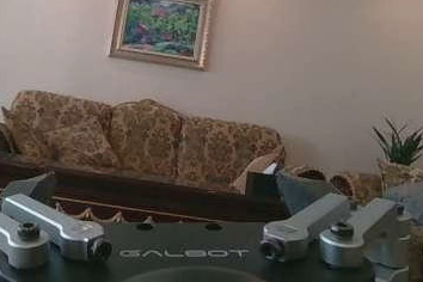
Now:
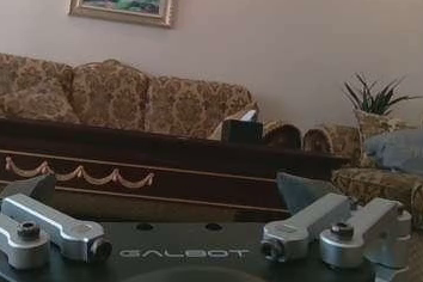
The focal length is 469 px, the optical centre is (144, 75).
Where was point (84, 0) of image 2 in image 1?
[123, 43]
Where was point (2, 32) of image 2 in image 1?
[48, 72]
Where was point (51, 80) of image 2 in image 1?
[92, 119]
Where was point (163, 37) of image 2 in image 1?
[196, 78]
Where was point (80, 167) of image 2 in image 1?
[119, 214]
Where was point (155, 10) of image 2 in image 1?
[190, 53]
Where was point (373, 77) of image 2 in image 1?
[402, 121]
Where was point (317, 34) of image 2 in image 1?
[346, 77]
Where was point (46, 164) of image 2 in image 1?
[89, 210]
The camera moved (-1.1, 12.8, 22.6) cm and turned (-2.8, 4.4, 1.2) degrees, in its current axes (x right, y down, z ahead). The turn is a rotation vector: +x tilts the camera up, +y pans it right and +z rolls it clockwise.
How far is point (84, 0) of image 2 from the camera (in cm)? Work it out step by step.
In image 1: (123, 43)
Lens distortion: small
Without the rotation = (123, 43) rotated by (2.8, -4.4, -1.2) degrees = (86, 20)
Disparity in y = 20 - 0 = 20 px
Pixels from centre = 20 - 75 = -55 px
Depth = (focal length * move down - pixels from centre * move ahead) / disparity = (469 * 12.8 - (-55) * 22.6) / 20 = (6003.2 - (-1243)) / 20 = 7246.2 / 20 = 362.3 cm
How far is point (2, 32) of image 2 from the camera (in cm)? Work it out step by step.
In image 1: (48, 72)
Lens distortion: small
Without the rotation = (48, 72) rotated by (2.8, -4.4, -1.2) degrees = (9, 51)
Disparity in y = 51 - 32 = 19 px
Pixels from centre = 51 - 75 = -24 px
Depth = (focal length * move down - pixels from centre * move ahead) / disparity = (469 * 12.8 - (-24) * 22.6) / 19 = (6003.2 - (-542.4)) / 19 = 6545.6 / 19 = 344.5 cm
